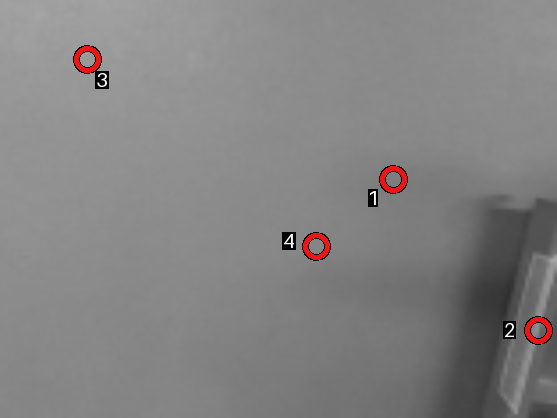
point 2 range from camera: 587 mm.
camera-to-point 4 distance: 644 mm.
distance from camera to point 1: 629 mm.
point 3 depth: 604 mm.
